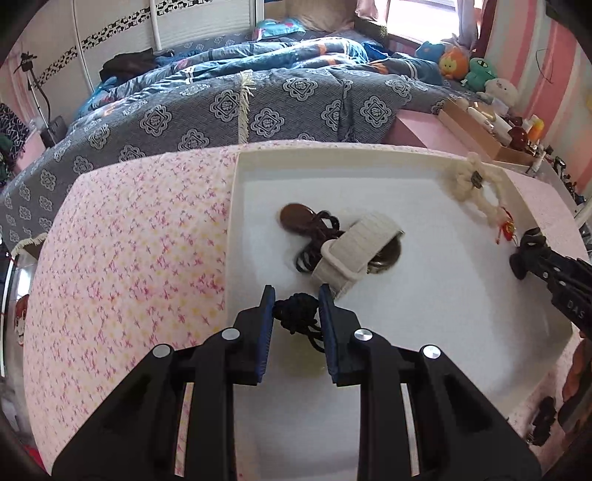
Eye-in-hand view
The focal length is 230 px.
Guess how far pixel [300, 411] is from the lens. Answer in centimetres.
10.6 cm
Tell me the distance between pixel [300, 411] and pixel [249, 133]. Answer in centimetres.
54.9 cm
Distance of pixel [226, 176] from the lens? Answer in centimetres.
20.5 cm
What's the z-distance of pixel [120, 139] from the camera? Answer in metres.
0.401 m
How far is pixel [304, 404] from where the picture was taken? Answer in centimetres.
10.8 cm
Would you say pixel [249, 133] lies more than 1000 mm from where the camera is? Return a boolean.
false
